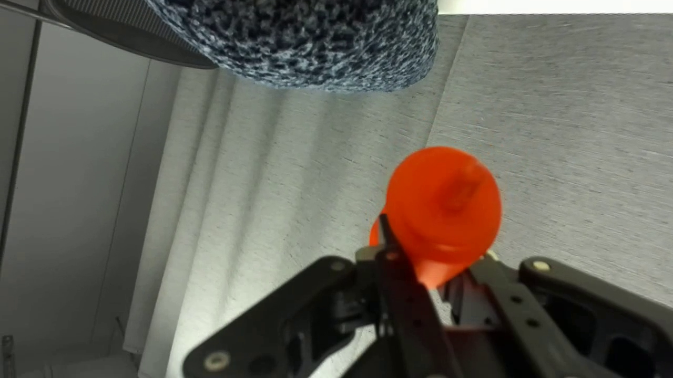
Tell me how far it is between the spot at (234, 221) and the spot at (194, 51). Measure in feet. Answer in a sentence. Taking depth into account, the spot at (234, 221) and the spot at (194, 51) are 1.9ft apart.
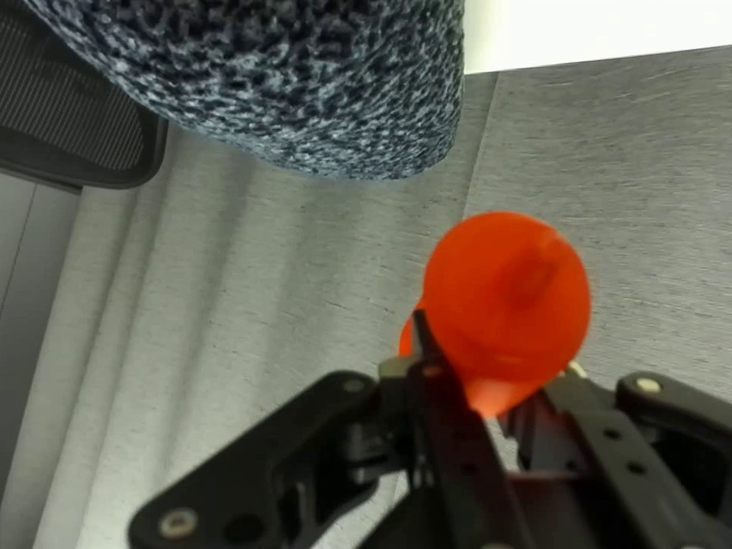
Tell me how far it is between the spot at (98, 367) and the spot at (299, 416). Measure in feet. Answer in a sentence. Taking depth into account, the spot at (98, 367) and the spot at (299, 416) are 4.8ft apart.
